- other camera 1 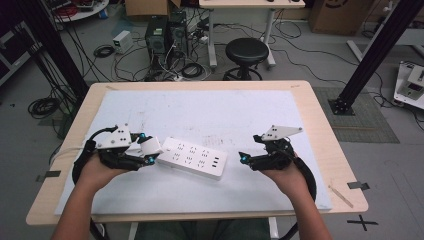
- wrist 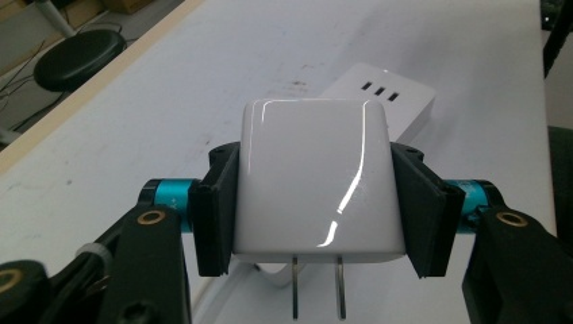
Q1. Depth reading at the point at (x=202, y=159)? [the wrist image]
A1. 29.1 cm.

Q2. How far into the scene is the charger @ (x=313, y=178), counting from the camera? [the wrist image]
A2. 9.0 cm.

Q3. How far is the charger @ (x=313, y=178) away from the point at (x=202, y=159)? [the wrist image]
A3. 22.2 cm.

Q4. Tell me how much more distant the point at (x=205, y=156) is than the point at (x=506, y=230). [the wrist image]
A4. 22.9 cm.

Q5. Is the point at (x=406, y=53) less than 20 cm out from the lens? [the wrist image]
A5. Nope.

